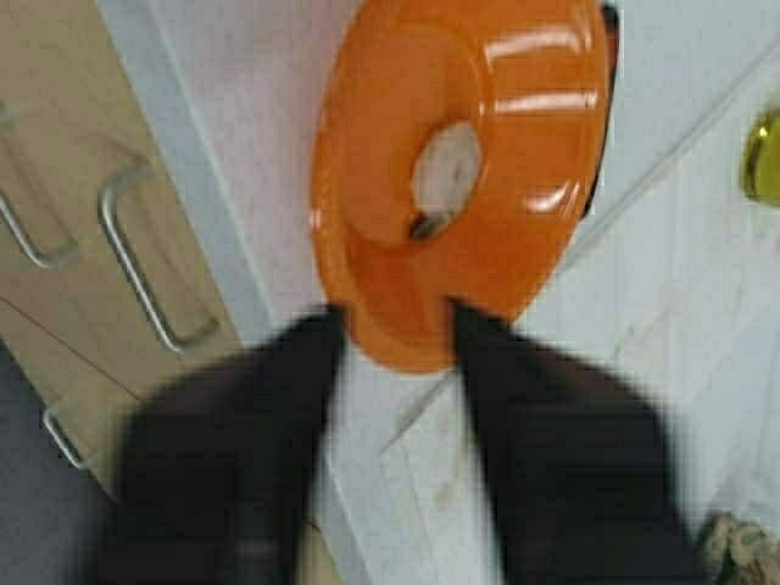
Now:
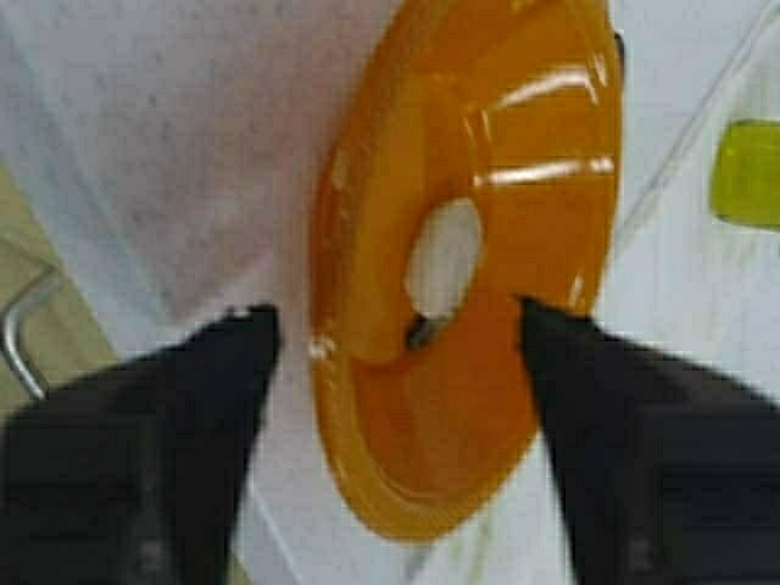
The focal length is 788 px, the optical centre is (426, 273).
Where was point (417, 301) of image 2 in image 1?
[418, 204]
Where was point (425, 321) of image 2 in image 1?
[427, 219]
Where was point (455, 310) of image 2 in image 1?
[454, 214]
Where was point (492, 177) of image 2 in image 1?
[496, 108]
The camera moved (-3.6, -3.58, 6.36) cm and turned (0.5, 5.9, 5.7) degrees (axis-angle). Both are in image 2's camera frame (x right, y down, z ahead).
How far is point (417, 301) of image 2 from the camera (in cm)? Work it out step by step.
Same point in image 1: (418, 204)
Lens distortion: small
Without the rotation = (418, 204) rotated by (-0.5, -5.9, -5.7) degrees = (330, 216)
Parallax in x = 330 - 417 = -87 px
Pixels from centre = 330 - 426 = -96 px
Depth = (focal length · move right - pixels from centre · move ahead) / parallax = (788 · (-3.6) - (-96) · 6.36) / (-87) = (-2836.8 - (-610.56)) / (-87) = -2226.24 / (-87) = 25.6 cm
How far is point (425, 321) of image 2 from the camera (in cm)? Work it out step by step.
Same point in image 1: (427, 219)
Lens distortion: small
Without the rotation = (427, 219) rotated by (-0.5, -5.9, -5.7) degrees = (341, 230)
Parallax in y = 230 - 321 = -91 px
Pixels from centre = 230 - 273 = -43 px
Depth = (focal length · move down - pixels from centre · move ahead) / parallax = (788 · (-3.58) - (-43) · 6.36) / (-91) = (-2821.04 - (-273.48)) / (-91) = -2547.56 / (-91) = 28.0 cm
